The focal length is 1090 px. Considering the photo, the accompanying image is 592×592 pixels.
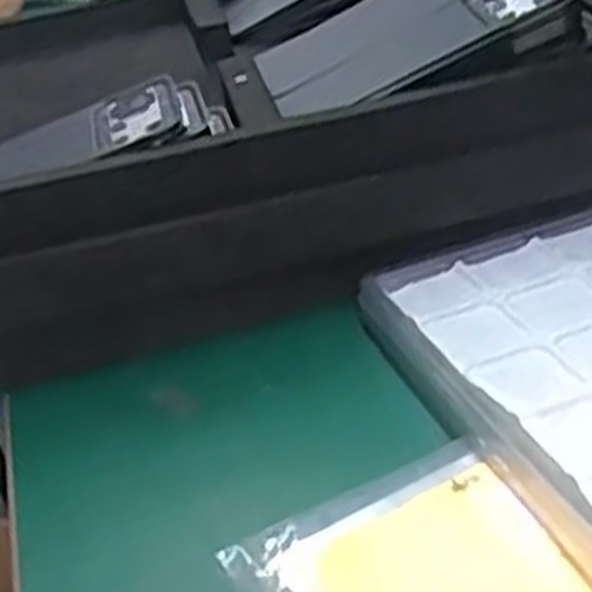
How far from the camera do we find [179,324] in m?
0.540

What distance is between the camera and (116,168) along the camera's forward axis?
20.01 inches

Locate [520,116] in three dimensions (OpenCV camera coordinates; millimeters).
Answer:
(108, -86, 526)

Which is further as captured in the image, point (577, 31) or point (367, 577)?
point (577, 31)

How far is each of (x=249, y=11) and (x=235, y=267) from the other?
24.6cm

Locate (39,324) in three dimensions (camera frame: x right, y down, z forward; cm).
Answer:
(-12.5, 1.4, 52.6)

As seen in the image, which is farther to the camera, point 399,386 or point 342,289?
point 342,289

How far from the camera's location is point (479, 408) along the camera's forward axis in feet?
1.464

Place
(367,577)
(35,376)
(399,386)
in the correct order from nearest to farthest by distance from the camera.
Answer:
1. (367,577)
2. (399,386)
3. (35,376)

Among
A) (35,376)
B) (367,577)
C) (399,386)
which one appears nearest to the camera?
(367,577)

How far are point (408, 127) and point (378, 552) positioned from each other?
21.3 centimetres

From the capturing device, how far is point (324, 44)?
0.617m

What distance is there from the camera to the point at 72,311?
52.8 centimetres

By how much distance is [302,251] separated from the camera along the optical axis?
1.745 feet

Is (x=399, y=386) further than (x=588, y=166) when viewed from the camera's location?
No

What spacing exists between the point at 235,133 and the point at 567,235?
17.4 centimetres

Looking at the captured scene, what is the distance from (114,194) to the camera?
512 mm

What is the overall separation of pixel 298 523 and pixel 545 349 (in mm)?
135

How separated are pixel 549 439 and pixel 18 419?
0.259m

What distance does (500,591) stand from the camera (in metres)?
0.375

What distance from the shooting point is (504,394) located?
44.5 centimetres

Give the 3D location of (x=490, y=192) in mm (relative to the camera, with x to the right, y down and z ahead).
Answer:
(95, -51, 537)

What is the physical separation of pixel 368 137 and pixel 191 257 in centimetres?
10.3
